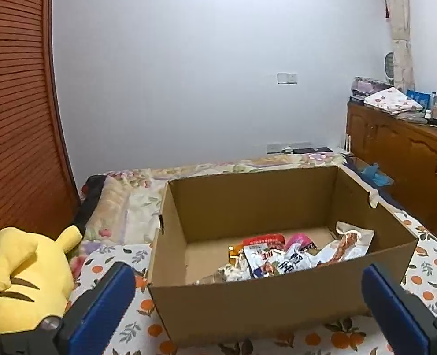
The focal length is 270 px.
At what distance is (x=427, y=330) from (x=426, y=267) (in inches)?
17.01

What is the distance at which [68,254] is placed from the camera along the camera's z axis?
723 mm

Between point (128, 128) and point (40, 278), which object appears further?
point (128, 128)

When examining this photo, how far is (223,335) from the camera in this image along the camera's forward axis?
28.0 cm

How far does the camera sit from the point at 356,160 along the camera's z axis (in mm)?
2109

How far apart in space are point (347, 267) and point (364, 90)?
2.184m

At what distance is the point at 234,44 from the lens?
6.321 feet

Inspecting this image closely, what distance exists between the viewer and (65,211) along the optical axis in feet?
3.680

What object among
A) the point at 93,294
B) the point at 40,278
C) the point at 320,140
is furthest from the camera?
the point at 320,140

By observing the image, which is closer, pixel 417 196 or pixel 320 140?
pixel 417 196

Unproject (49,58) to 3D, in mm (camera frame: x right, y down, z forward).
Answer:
(-779, -535, 966)

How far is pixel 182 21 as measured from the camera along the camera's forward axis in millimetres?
1811

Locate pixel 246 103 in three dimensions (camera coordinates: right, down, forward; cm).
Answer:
(22.2, -59.6, 213.8)

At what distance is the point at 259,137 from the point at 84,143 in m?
1.513

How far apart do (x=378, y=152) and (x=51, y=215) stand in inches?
85.30

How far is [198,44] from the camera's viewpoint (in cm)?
190.1

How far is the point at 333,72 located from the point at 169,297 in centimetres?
233.8

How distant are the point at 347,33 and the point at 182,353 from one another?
2492 mm

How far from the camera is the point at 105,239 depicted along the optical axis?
84.6 centimetres

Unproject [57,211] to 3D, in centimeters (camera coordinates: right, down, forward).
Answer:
(-72.3, 14.2, 104.5)

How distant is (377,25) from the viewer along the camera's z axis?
6.195ft

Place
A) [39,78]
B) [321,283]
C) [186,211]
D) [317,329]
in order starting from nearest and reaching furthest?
[321,283] < [317,329] < [186,211] < [39,78]

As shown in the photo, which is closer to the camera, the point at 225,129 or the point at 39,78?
the point at 39,78
